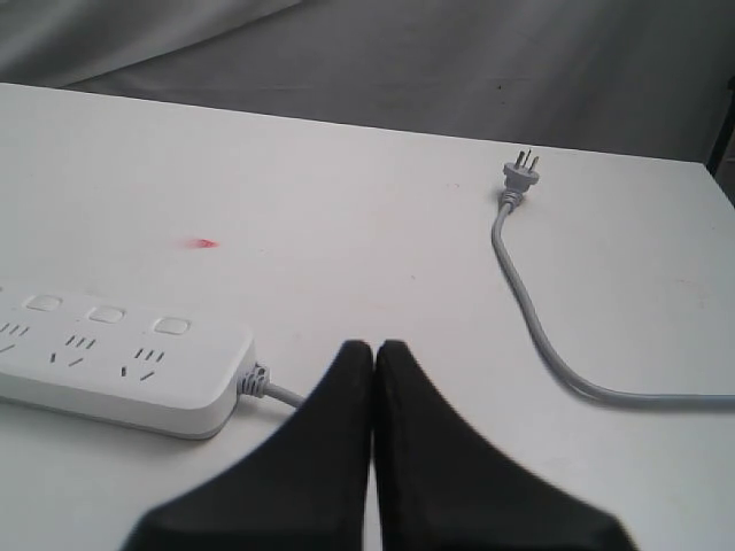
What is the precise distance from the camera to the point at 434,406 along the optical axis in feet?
0.290

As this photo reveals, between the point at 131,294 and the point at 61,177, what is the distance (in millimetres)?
208

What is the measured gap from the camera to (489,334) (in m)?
0.395

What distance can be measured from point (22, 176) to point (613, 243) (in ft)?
1.794

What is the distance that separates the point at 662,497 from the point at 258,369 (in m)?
0.230

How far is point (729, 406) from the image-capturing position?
0.355 m

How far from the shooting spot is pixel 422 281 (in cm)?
44.1

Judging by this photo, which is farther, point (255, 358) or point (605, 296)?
point (605, 296)

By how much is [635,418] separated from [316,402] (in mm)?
315

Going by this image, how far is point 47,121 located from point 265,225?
1.111ft

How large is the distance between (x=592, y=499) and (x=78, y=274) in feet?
1.208

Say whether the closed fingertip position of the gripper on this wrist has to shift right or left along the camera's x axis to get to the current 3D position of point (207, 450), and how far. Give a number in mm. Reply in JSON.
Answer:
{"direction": "left", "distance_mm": 87}

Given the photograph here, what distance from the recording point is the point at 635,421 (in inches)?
13.41

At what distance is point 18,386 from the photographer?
0.298 m

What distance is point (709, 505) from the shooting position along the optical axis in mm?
298

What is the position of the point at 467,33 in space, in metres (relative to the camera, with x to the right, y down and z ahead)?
(0.199, -0.429, 1.118)

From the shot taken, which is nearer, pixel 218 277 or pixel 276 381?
pixel 276 381

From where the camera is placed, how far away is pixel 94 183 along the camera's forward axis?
535 millimetres

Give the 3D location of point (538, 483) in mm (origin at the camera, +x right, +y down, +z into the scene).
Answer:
(20, 27, 66)

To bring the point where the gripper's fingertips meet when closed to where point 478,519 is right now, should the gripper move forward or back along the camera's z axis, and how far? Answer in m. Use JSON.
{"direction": "back", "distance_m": 0.065}

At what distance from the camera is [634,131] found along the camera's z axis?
3.827ft

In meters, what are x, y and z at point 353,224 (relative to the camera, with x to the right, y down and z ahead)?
(-0.012, -0.025, 0.504)

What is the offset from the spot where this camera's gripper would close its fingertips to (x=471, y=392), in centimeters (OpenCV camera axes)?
(6.3, 5.3, 23.0)

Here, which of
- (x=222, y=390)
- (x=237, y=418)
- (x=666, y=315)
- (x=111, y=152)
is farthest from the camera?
(x=111, y=152)

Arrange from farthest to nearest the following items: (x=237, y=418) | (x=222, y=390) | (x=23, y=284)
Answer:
(x=23, y=284), (x=237, y=418), (x=222, y=390)

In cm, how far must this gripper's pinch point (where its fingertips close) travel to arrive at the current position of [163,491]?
21.2

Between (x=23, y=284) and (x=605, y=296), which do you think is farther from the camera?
(x=605, y=296)
